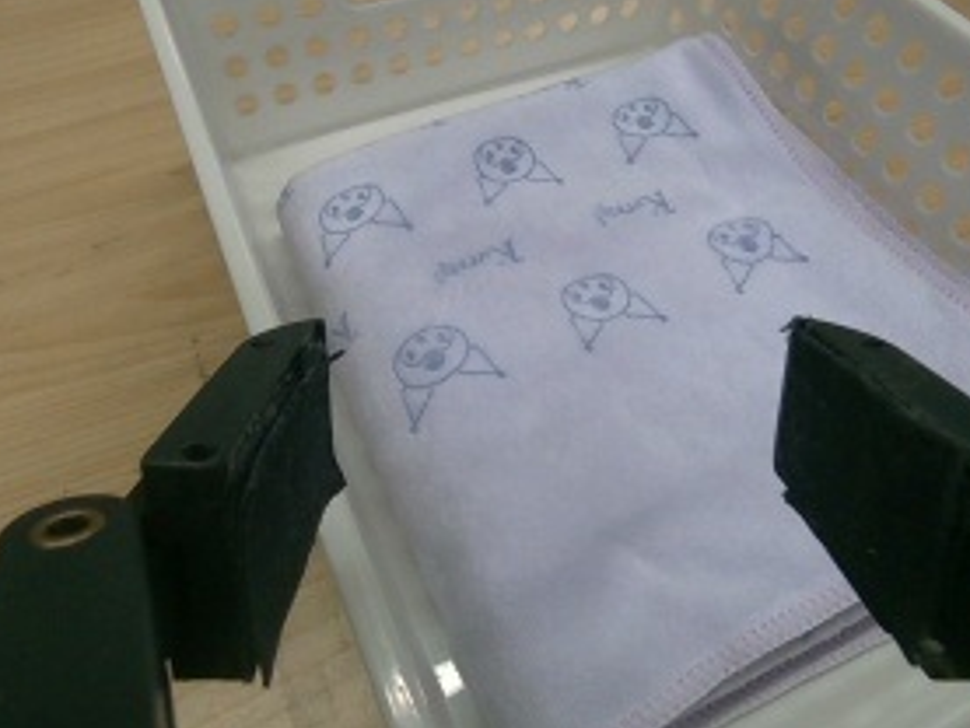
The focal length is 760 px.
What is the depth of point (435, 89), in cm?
30.5
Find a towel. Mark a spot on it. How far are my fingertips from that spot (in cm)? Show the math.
Where the fingertips would meet: at (545, 372), depth ≈ 11.2 cm
Towel: at (565, 250), depth ≈ 22.7 cm
Ahead = object depth - fingertip depth = 22.7 - 11.2 = 11.5 cm
Right of the fingertips ≈ 1.7 cm
Down from the fingertips ≈ -3.0 cm
Distance = √(ahead² + right² + down²) = √(11.5² + 1.7² + (-3.0)²) = 12.0 cm
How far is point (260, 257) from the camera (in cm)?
25.7
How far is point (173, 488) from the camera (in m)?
0.067
